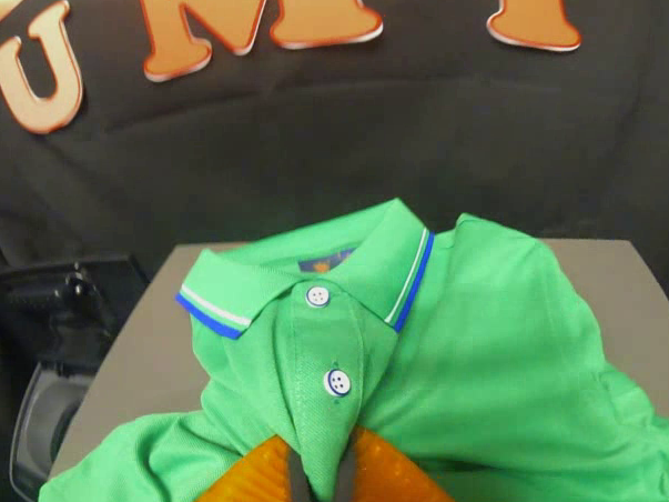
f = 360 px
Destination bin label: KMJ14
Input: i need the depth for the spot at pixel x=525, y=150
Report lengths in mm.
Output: Around 532 mm.
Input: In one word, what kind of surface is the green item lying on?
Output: Table
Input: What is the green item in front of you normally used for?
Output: Wearing on the upper body
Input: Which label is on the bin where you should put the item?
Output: The destination bin is labelled KMJ14.
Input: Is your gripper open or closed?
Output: Your gripper is nearly closed, with its fingers pinching the green fabric.
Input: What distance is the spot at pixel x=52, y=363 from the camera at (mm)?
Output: Around 490 mm.
